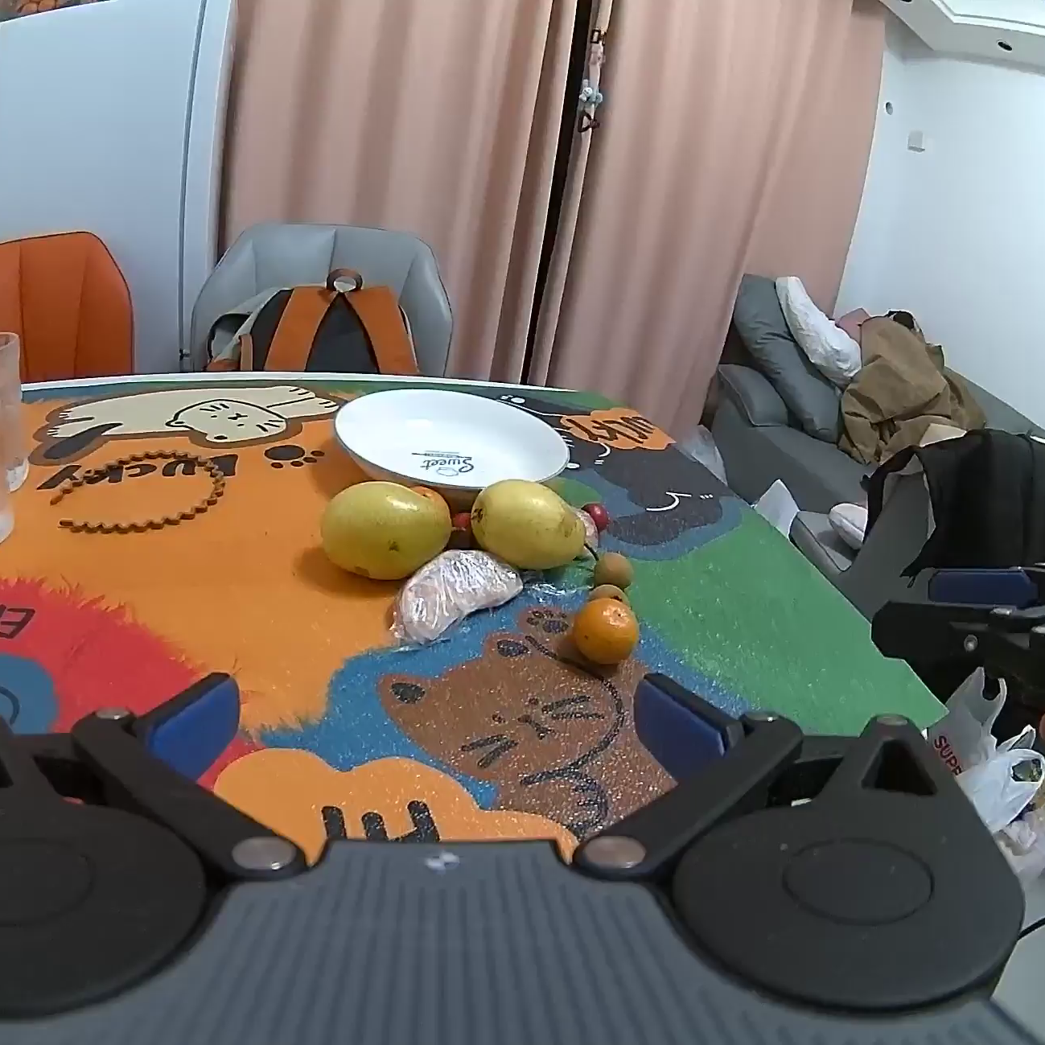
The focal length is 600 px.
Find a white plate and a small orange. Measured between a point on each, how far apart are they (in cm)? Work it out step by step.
White plate: at (421, 436), depth ~ 57.0 cm
Small orange: at (604, 632), depth ~ 33.6 cm
Difference across the image ~ 18.9 cm
Depth difference = 57.0 - 33.6 = 23.4 cm
Distance = sqrt(difference across the image**2 + depth difference**2) = sqrt(18.9**2 + 23.4**2) = 30.1 cm
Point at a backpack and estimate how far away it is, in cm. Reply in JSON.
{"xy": [345, 323], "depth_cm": 96.3}
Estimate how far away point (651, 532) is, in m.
0.502
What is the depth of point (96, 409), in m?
0.570
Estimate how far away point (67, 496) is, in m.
0.423
